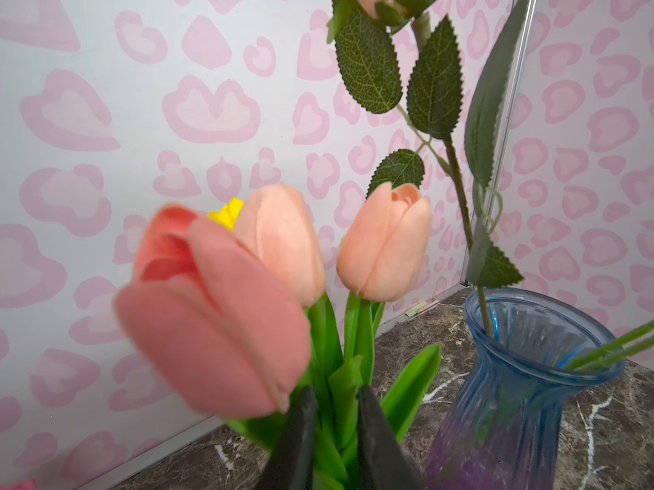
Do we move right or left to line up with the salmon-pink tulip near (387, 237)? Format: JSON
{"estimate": "right"}

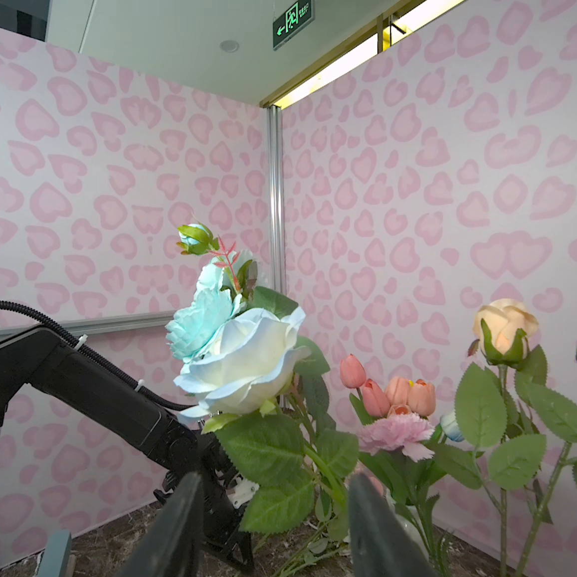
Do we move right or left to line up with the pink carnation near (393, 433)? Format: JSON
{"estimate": "right"}

